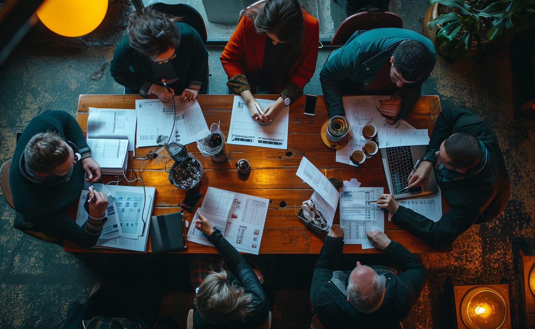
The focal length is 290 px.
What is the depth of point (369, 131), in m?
1.849
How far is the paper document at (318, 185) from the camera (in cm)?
178.3
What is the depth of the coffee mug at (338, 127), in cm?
181.1
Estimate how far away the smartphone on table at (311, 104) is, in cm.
194.1
